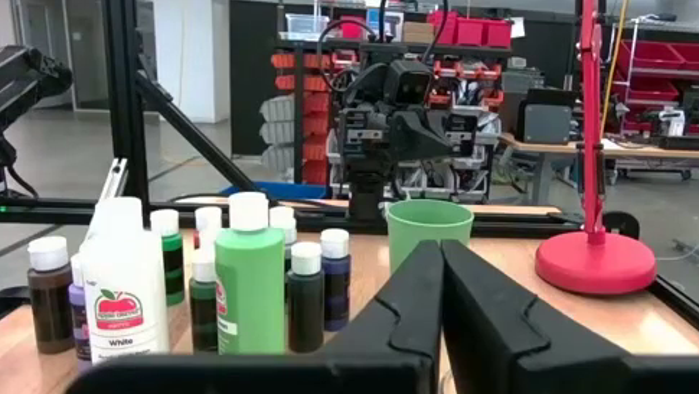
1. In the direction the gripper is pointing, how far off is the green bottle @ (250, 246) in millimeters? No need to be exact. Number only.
190
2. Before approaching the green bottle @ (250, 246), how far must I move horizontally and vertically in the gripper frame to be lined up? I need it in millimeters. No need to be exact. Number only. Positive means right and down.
[-108, 101]
